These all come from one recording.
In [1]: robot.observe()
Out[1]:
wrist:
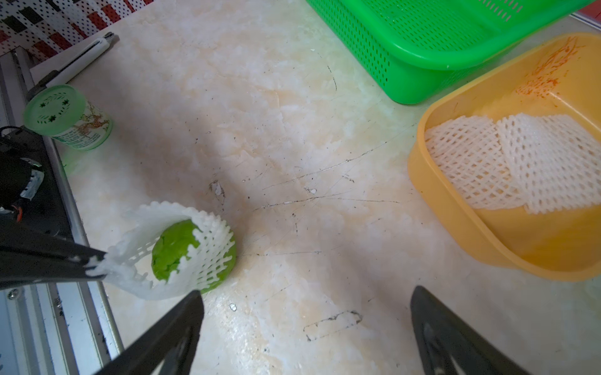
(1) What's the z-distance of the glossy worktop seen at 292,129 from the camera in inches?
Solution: 11.3 inches.
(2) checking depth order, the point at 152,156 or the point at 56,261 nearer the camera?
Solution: The point at 56,261.
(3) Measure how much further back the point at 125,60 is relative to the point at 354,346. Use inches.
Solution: 6.5 inches.
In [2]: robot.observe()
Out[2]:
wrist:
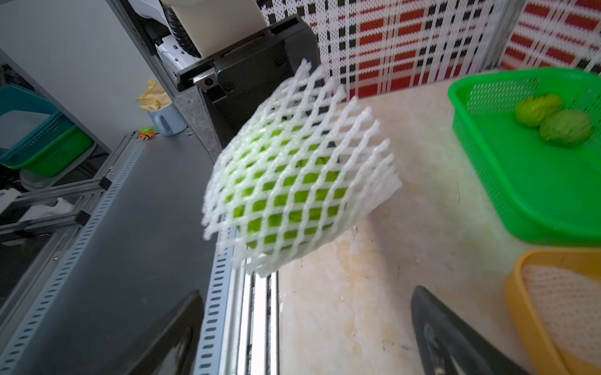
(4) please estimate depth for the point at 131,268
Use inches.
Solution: 17.5 inches.
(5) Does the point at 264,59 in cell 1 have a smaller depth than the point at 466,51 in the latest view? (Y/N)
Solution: Y.
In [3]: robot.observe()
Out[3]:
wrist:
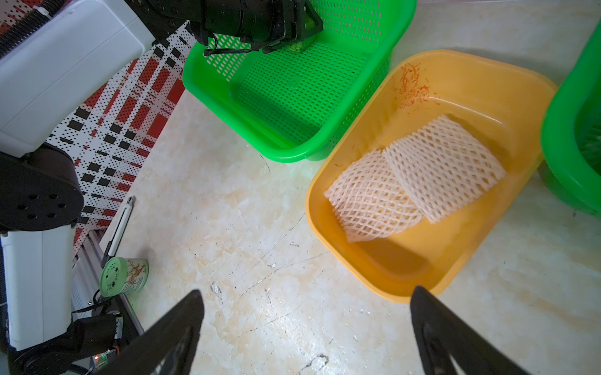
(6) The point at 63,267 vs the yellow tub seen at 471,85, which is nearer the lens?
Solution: The yellow tub seen at 471,85.
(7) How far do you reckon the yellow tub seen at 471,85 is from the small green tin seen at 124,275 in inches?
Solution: 24.5 inches.
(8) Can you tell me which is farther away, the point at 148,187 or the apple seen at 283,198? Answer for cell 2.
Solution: The point at 148,187.
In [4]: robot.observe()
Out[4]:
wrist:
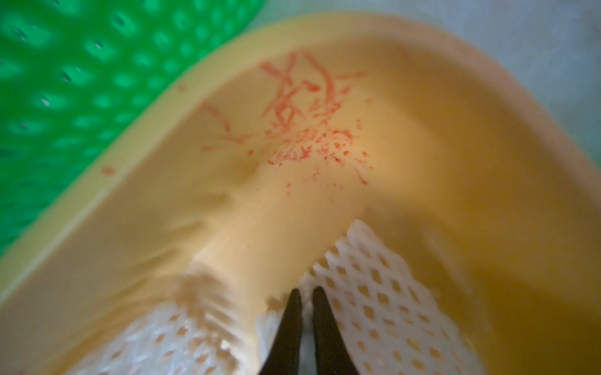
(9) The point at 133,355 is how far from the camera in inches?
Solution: 3.4 inches.
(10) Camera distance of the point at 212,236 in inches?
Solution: 3.8 inches.
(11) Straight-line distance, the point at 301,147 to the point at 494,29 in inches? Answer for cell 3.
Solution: 12.0 inches.
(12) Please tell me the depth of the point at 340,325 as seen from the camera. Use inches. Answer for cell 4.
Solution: 3.7 inches.
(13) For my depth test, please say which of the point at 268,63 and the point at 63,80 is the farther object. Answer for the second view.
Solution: The point at 63,80.
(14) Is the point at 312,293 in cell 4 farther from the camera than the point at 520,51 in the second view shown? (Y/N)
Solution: N.
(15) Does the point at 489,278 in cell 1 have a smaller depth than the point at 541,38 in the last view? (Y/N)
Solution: N.
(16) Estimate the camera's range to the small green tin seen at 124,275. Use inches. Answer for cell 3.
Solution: 15.9 inches.
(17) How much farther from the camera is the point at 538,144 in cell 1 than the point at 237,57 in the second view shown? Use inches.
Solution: 3.2 inches.
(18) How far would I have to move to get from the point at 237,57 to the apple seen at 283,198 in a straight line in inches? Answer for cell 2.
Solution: 4.0 inches.
